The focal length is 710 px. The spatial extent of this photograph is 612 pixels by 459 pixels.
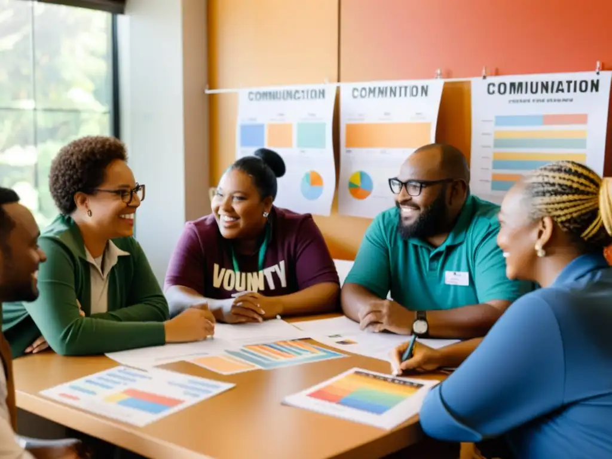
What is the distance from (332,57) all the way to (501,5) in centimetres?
89

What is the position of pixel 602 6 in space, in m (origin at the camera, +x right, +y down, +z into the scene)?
(1.10, -0.82, 2.63)

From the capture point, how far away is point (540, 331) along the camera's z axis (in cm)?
138

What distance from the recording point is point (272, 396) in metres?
1.66

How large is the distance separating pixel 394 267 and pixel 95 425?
136cm

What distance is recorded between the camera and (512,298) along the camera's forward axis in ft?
7.52

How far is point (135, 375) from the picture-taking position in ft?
5.79

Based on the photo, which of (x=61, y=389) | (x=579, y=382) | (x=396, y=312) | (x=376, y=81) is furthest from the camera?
(x=376, y=81)

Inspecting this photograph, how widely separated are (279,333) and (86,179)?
0.75 metres

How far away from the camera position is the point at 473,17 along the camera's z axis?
9.81 feet

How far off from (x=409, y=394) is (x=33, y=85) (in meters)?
2.98

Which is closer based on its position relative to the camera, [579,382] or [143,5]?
[579,382]

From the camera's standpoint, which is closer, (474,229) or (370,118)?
(474,229)

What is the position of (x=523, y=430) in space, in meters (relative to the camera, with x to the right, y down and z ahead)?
(0.47, 0.43, 1.53)

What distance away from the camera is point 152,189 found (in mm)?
4117

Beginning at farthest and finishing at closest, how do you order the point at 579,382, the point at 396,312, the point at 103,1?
the point at 103,1 > the point at 396,312 > the point at 579,382

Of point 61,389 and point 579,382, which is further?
point 61,389

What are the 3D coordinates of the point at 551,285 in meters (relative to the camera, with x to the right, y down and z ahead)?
(0.55, 0.12, 1.58)

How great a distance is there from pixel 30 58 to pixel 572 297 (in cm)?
328

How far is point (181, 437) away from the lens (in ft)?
4.62

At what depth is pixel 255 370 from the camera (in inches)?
72.8

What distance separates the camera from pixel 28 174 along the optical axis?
3828 mm

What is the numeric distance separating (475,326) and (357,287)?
491 millimetres
